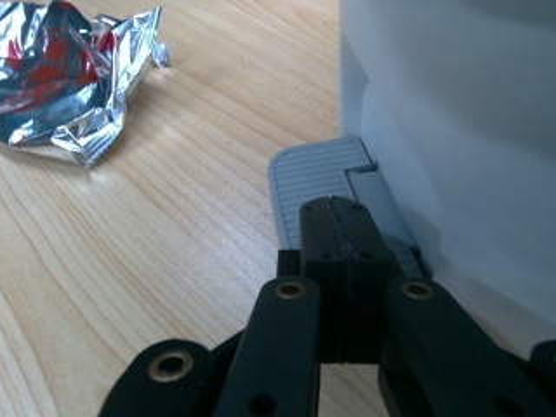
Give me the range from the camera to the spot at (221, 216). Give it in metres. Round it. I'd say 0.17 m.
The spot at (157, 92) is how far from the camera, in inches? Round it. Roughly 9 in from the viewpoint.
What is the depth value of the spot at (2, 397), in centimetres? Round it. 13 cm or so.
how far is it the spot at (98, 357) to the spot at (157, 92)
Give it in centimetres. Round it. Around 16 cm, point to point.
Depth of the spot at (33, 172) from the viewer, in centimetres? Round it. Maybe 20 cm.
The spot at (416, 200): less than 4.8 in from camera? yes
